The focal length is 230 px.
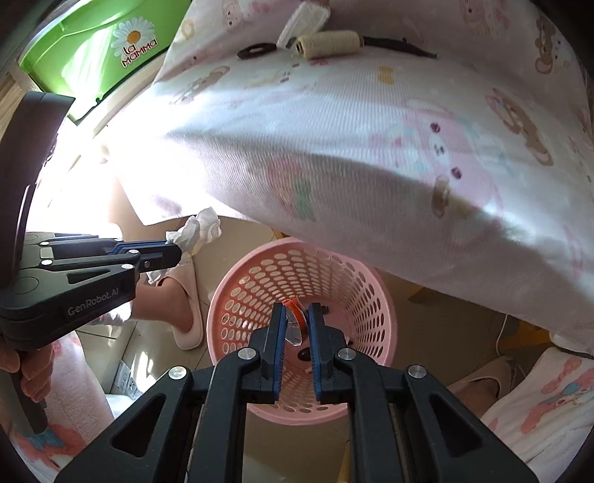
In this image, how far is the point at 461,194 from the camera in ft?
0.22

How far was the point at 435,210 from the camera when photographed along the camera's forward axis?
7.1 cm

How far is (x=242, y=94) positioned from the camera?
4.80 inches

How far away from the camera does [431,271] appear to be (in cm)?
9.1

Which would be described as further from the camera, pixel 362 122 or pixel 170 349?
pixel 170 349

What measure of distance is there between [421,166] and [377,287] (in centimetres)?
21.8

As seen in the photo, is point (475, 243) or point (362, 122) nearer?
point (475, 243)

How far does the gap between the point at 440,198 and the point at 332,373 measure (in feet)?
0.24

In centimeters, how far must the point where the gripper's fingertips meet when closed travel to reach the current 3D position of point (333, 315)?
35.3

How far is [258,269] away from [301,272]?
81 millimetres

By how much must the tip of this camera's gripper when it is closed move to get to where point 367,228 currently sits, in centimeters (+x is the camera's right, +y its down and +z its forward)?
(2.9, -4.6, -3.5)

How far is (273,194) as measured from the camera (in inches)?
4.35

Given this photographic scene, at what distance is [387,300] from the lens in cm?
25.2

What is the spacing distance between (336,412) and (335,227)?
22.2 centimetres

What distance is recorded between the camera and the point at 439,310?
418 mm

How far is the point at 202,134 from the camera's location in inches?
4.41

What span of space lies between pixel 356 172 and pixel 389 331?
0.714ft

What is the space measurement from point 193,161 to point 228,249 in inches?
18.21

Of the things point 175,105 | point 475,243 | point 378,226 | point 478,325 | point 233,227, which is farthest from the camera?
point 233,227

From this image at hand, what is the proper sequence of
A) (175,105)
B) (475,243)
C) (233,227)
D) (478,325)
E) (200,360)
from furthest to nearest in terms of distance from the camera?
(233,227) > (200,360) > (478,325) > (175,105) > (475,243)

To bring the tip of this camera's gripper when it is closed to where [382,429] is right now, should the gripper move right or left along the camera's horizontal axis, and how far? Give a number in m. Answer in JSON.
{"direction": "right", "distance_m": 0.020}

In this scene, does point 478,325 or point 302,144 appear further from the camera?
point 478,325

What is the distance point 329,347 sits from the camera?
82 mm

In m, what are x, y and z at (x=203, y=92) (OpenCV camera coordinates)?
(-0.076, -0.129, 0.142)

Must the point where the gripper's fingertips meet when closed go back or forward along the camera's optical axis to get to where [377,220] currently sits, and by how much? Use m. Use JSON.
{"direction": "back", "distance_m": 0.042}

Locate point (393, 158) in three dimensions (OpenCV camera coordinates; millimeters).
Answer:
(38, -36, 78)

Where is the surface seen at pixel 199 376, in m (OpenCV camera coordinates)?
(-0.034, 0.044, 0.066)
